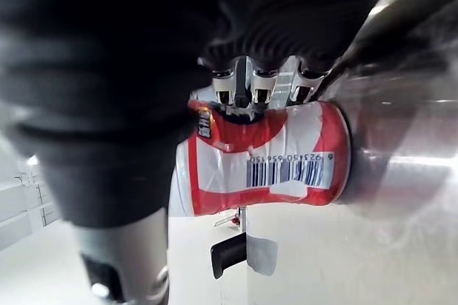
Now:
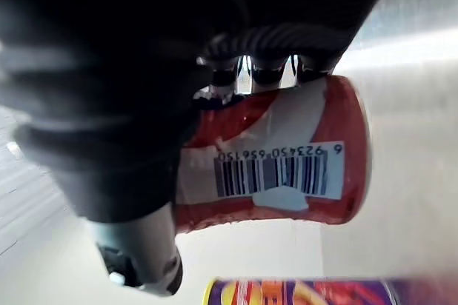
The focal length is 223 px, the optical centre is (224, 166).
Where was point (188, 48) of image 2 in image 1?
on the gripper
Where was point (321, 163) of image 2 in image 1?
moved
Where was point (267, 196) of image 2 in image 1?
moved
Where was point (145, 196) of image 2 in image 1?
on the gripper
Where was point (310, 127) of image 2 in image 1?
moved
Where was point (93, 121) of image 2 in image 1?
on the gripper
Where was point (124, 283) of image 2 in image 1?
on the gripper
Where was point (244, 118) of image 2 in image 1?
moved
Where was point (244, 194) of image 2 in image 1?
moved
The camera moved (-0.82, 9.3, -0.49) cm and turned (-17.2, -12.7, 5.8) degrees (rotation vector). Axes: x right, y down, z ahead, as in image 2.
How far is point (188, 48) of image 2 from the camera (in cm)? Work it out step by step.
Match in image 1: it moves with the camera, so can't triangulate
Estimated depth ≈ 4.9 cm
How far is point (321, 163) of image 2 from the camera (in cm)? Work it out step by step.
Match in image 1: it moved, so can't triangulate
Estimated depth ≈ 9.2 cm
